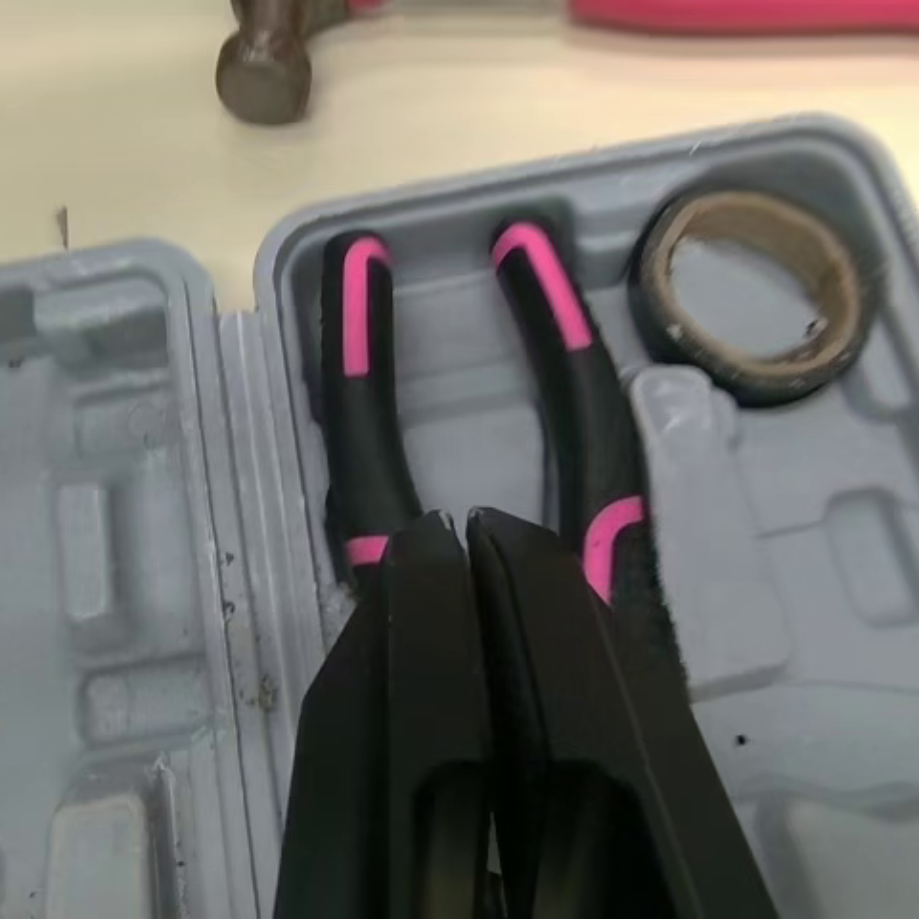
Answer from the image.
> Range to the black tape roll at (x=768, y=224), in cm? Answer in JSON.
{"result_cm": 13.6}
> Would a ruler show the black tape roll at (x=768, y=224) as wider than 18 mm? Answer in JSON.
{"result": true}
